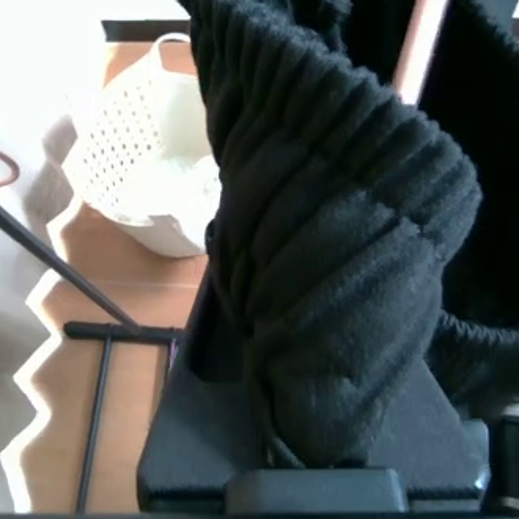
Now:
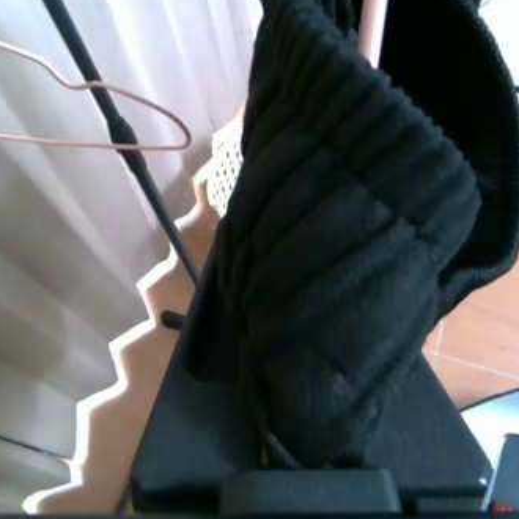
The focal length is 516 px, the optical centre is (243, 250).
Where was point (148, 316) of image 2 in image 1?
[49, 333]
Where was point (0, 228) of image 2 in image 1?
out of view
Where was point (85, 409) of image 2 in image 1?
[7, 454]
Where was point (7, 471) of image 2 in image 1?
out of view
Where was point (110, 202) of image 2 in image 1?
out of view
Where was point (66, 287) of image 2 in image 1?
out of view
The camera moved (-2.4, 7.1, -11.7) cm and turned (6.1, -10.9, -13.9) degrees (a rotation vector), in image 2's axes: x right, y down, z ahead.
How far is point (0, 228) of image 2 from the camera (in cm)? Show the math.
In image 1: out of view, so can't triangulate
Estimated depth: about 98.6 cm
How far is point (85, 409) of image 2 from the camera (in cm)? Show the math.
In image 1: (7, 454)
Lens distortion: small
Corrected for the turn = (7, 454) rotated by (-6.1, 10.9, 13.9) degrees = (64, 452)
Parallax in y = 452 - 409 = 43 px
Pixels from centre = 452 - 250 = 202 px
Depth = (focal length * move down - pixels from centre * move ahead) / parallax = (516 * 7.1 - 202 * (-11.7)) / 43 = (3663.6 - (-2363.4)) / 43 = 6027 / 43 = 140.2 cm
